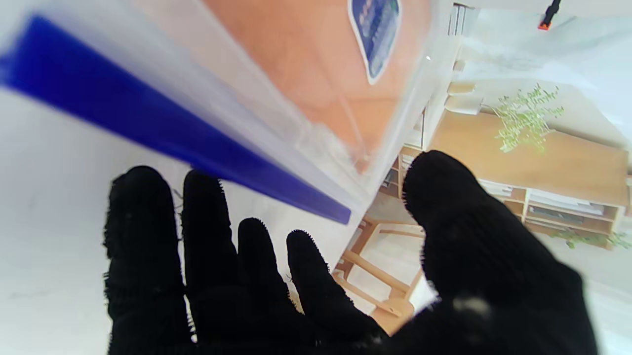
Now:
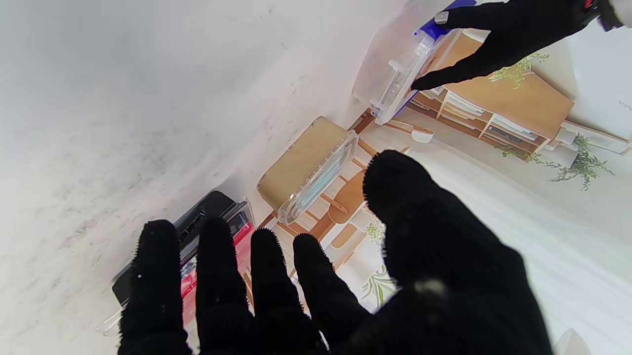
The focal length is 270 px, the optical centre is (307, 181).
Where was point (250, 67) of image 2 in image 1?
out of view
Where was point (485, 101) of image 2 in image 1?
[508, 176]
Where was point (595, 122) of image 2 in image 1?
out of view
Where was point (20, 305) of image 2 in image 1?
out of view
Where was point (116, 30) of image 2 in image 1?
out of view
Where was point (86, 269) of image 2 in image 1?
out of view
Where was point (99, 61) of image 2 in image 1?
out of view
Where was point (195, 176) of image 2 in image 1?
out of view
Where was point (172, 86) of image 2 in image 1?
out of view
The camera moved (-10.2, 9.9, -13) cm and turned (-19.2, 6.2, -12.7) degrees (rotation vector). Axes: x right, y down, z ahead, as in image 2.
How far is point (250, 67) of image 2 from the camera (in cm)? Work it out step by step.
In image 1: out of view, so can't triangulate
Depth by eye ≈ 20.4 cm
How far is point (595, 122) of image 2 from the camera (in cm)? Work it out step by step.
In image 1: out of view, so can't triangulate
Depth by eye ≈ 67.5 cm
